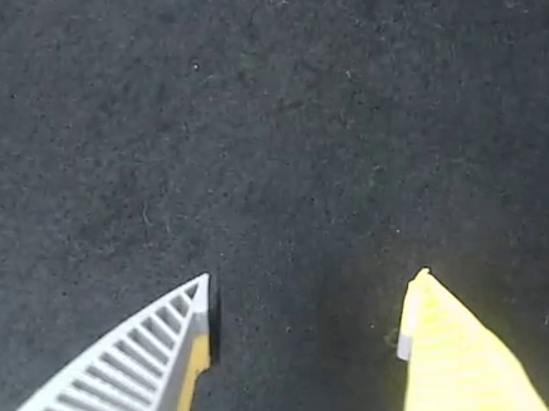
**Along the viewing direction, how far away is the spot at pixel (377, 65)?**
0.172 m

**Along the viewing direction, how far away is the spot at pixel (544, 175)?**
0.167 m

**Along the viewing direction, how far away is the spot at pixel (508, 96)?**
0.170 m

**Along the viewing direction, how far away is the spot at pixel (423, 151)?**
0.168 m

**Along the viewing direction, how far away is the spot at pixel (231, 116)?**
0.171 m

**Along the viewing direction, how far away is the spot at pixel (289, 174)?**
0.168 m

